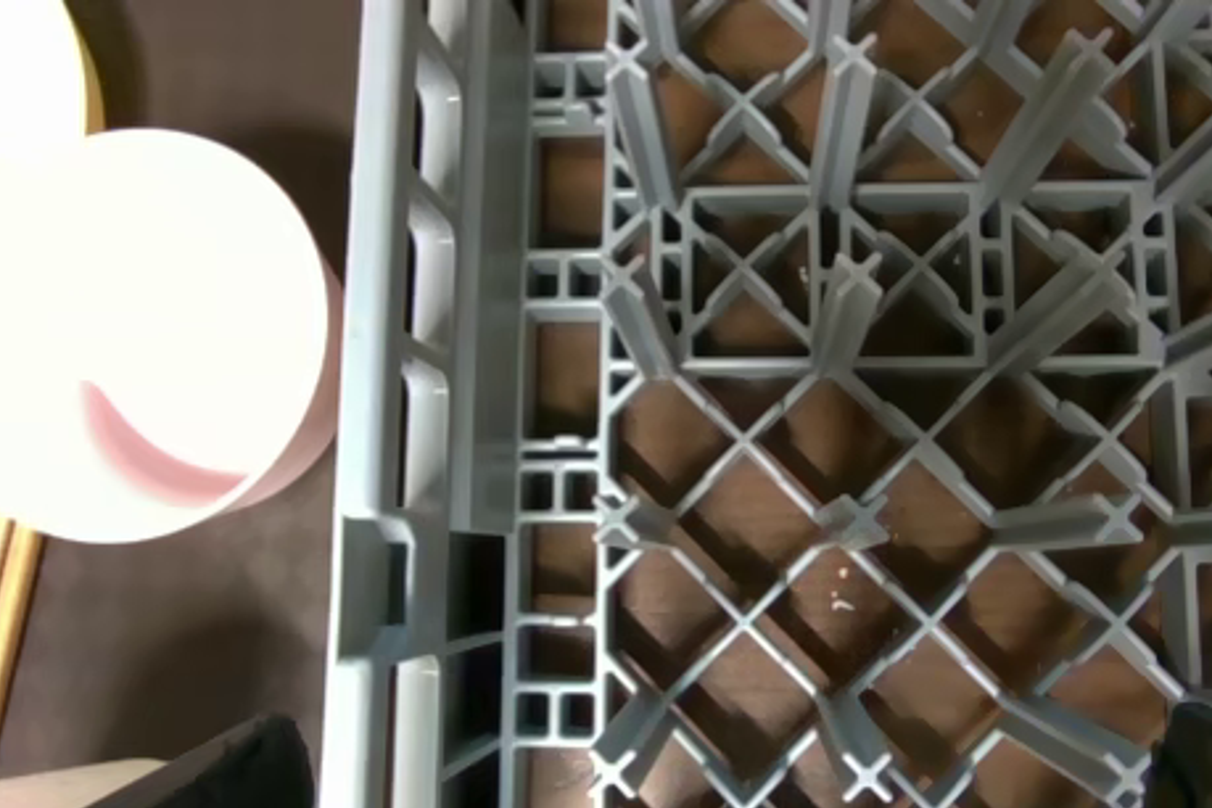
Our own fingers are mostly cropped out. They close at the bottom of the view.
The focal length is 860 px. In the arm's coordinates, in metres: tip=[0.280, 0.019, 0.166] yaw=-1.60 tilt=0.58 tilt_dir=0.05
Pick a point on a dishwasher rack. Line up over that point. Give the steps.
Dishwasher rack: at (437, 532)
Going straight down, the gripper lands at: (746, 663)
Error right in the image: about -0.077 m
Error up in the image: about 0.036 m
Image right, in the arm's axes = (cos(yaw), sin(yaw)) = (cos(-1.60), sin(-1.60)) = (-0.029, -1.000)
Image up, in the arm's axes = (-sin(yaw), cos(yaw)) = (1.000, -0.029)
Move = error right * image right + error up * image up = -0.077 * (-0.029, -1.000) + 0.036 * (1.000, -0.029) = (0.038, 0.076) m
New position = tip + move = (0.280, 0.019) + (0.038, 0.076) = (0.318, 0.095) m
Distance to move = sqrt(0.038^2 + 0.076^2) = 0.085 m
Lined up before moving (within 0.02 m)? 0.085 >= 0.02, so no
